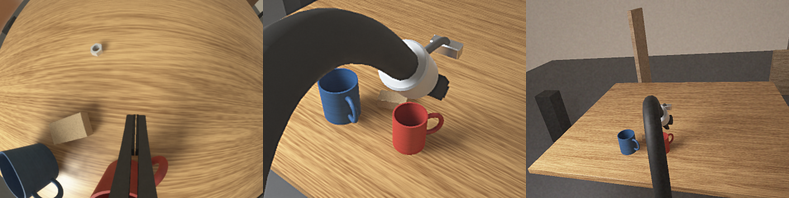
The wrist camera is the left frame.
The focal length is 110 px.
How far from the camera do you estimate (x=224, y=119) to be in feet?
0.51

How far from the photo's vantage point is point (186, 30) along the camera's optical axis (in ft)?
0.60

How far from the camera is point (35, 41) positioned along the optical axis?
199 mm

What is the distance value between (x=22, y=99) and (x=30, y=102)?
1.54 inches

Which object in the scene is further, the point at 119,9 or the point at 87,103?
the point at 119,9

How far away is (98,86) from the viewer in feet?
0.56

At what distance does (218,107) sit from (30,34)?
0.50 metres

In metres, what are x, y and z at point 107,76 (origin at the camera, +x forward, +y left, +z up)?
(0.172, 0.036, 0.035)

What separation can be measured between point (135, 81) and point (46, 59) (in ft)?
0.64

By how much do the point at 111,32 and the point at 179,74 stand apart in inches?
5.64

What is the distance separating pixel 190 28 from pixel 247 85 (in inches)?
7.22

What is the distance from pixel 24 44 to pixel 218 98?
1.626 feet

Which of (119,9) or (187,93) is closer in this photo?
(187,93)

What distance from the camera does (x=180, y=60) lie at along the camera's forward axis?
6.77 inches

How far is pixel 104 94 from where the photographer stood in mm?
168

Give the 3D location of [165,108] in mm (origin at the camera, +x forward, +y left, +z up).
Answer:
(161, -50, -14)

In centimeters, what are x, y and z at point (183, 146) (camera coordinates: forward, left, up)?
(15.2, -8.1, -7.2)

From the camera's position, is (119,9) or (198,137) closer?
(198,137)

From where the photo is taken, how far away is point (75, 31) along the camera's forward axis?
0.19 meters

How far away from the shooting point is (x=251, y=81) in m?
0.16

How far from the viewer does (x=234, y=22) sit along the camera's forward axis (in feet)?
0.62
